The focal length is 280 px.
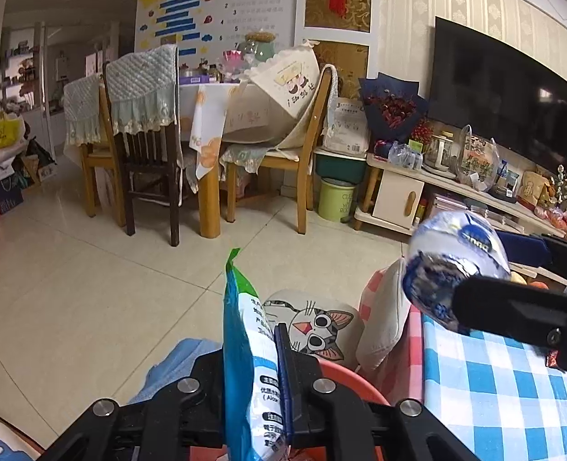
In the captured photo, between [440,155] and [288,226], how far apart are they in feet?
3.15

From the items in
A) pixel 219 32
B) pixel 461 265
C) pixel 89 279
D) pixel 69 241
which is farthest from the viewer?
pixel 219 32

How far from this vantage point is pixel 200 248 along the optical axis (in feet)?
4.35

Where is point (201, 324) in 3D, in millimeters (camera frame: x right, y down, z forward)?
(-284, 328, 908)

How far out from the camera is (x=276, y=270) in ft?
4.06

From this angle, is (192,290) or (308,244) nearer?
(192,290)

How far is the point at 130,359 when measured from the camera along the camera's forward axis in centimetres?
72.8

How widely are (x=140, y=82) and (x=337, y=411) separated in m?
1.20

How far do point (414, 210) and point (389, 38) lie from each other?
3.588 feet

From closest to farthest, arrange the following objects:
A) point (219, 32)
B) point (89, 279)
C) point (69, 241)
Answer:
point (89, 279), point (69, 241), point (219, 32)

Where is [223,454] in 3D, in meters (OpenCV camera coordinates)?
(-0.085, 0.333, 0.312)

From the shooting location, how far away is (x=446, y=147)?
1.36 m

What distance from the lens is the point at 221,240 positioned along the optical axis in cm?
140.7

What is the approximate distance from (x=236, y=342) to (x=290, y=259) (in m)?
1.24

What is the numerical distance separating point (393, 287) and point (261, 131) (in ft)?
3.67

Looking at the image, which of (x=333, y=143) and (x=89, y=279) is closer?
(x=89, y=279)

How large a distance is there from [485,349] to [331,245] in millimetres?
1148

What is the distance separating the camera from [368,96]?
1.39 metres

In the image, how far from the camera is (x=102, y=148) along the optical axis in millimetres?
1409

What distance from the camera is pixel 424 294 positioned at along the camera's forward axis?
0.290 ft

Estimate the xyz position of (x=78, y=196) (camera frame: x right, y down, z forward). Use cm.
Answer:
(-164.5, -32.4, 182.1)

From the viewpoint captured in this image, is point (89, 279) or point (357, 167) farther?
point (357, 167)

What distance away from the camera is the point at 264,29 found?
61.38 inches
